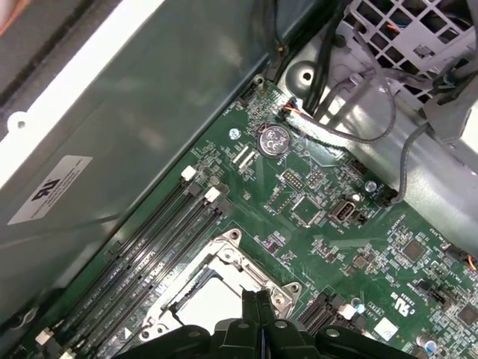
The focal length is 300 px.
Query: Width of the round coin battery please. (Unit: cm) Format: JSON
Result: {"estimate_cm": 2.2}
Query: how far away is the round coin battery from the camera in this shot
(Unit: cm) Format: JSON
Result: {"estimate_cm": 19.9}
